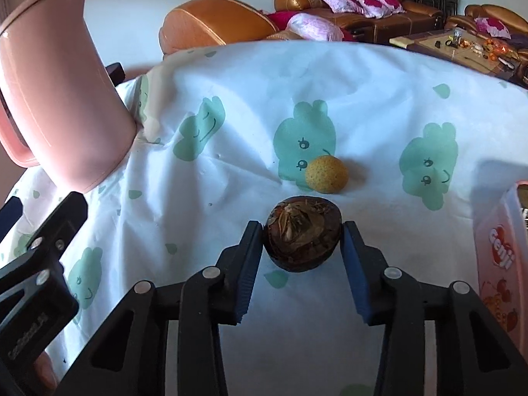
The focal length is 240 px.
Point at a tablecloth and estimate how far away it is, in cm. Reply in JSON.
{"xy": [374, 93], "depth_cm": 15.8}
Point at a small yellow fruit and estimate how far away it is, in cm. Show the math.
Pixel: (327, 174)
Opposite edges: (305, 174), (348, 174)
Size in the image = 348 − 305 = 43 px
Actual size ≈ 2.8 cm
Depth = focal length × actual size ÷ size in the image = 240 × 2.8 ÷ 43 = 15.6 cm
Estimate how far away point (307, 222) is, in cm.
10.9
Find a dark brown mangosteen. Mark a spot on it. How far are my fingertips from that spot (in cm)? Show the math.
Where the fingertips would meet: pixel (301, 231), depth ≈ 12.9 cm
Dark brown mangosteen: pixel (303, 236), depth ≈ 10.5 cm
Ahead = object depth − fingertip depth = 10.5 − 12.9 = -2.4 cm
Right of the fingertips ≈ 0.1 cm
Down from the fingertips ≈ -0.5 cm
Straight-line distance = √(ahead² + right² + down²) = √((-2.4)² + 0.1² + (-0.5)²) = 2.5 cm
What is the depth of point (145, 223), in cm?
13.4
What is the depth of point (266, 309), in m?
0.11
